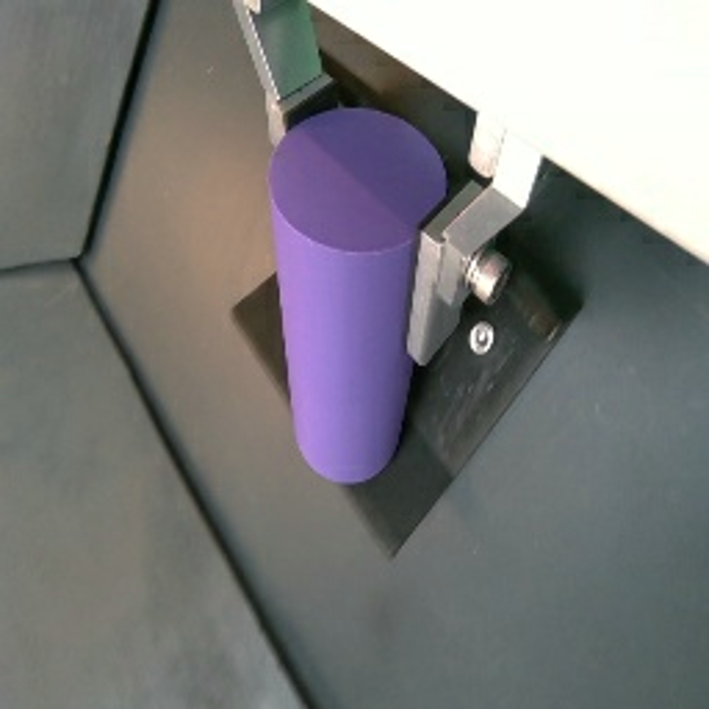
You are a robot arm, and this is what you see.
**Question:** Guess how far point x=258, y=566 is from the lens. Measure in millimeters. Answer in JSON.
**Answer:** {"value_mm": 279}

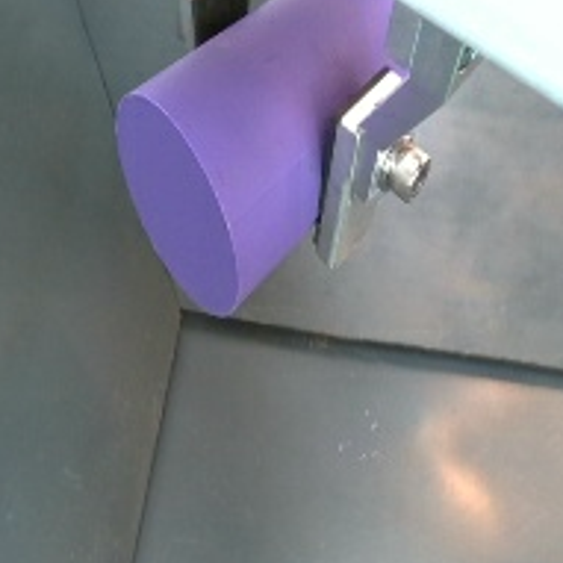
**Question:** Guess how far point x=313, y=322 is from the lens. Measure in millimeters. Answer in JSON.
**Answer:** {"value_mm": 309}

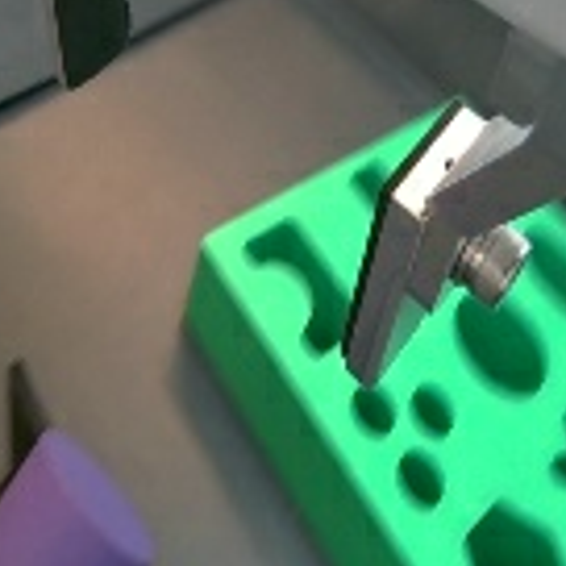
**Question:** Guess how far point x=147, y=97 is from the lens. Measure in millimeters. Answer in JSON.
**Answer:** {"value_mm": 452}

